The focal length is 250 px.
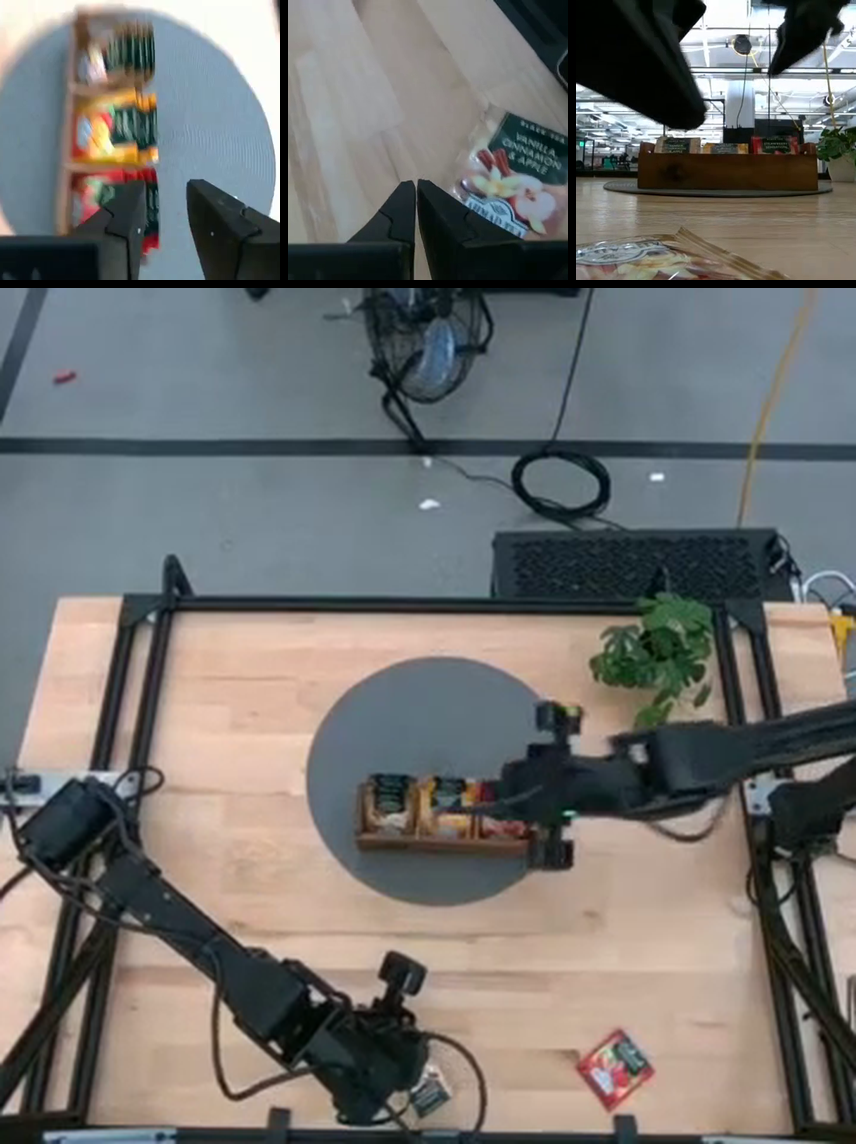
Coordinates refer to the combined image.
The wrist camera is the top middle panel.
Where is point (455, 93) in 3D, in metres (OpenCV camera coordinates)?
(0.017, -0.030, 0.168)

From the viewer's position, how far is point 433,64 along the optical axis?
17.8 cm

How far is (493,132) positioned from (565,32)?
0.257 feet

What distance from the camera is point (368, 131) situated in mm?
170

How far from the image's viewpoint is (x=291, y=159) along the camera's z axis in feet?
0.57

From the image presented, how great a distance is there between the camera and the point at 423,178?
15.5cm

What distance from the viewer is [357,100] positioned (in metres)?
0.18

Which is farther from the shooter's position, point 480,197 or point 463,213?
point 480,197

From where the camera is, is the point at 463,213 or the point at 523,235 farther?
the point at 523,235

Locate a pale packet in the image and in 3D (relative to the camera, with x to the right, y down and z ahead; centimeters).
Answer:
[527,175], at (5.2, 1.9, 14.1)

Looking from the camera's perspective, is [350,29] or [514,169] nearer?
[514,169]

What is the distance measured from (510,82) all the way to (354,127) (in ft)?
0.35

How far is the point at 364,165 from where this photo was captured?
16.3 centimetres

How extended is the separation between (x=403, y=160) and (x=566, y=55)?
10.4 centimetres

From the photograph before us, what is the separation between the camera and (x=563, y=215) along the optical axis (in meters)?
0.14

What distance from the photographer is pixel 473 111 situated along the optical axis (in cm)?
16.3

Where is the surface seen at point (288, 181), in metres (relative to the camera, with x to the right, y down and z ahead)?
(-0.101, 0.030, 0.169)

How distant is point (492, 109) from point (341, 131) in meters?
0.10
